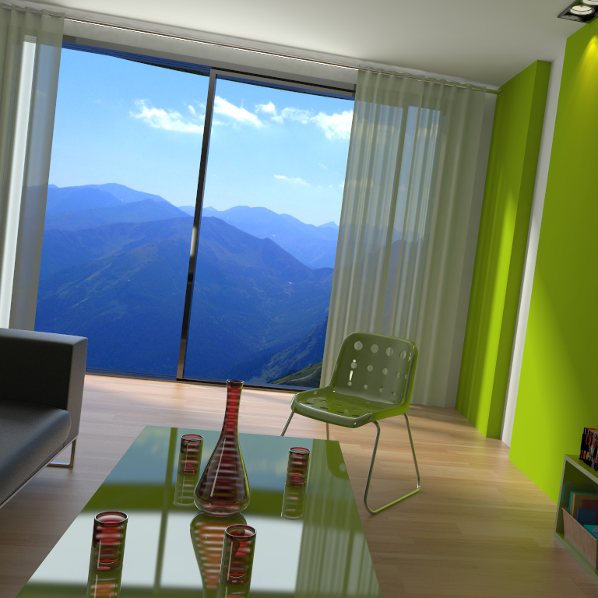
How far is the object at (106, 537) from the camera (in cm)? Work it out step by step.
Opposite edges: (111, 511), (105, 571)
Real size ≈ 14.5 cm
Size in the image = √((111 - 105)² + (571 - 511)²) = 60 px
Focal length ≈ 690 px
Depth = focal length · real size / size in the image = 690 · 14.5 / 60 = 166.8 cm
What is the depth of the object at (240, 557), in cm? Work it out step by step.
Opposite edges: (241, 524), (234, 584)
Real size ≈ 14.7 cm
Size in the image = √((241 - 234)² + (584 - 524)²) = 60 px
Depth = focal length · real size / size in the image = 690 · 14.7 / 60 = 169.1 cm
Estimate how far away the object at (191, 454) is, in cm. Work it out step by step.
Opposite edges: (192, 433), (188, 474)
Real size ≈ 14.1 cm
Size in the image = √((192 - 188)² + (474 - 433)²) = 41 px
Depth = focal length · real size / size in the image = 690 · 14.1 / 41 = 237.3 cm
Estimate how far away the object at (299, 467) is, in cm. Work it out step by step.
Opposite edges: (300, 447), (295, 487)
Real size ≈ 14.2 cm
Size in the image = √((300 - 295)² + (487 - 447)²) = 40 px
Depth = focal length · real size / size in the image = 690 · 14.2 / 40 = 244.9 cm
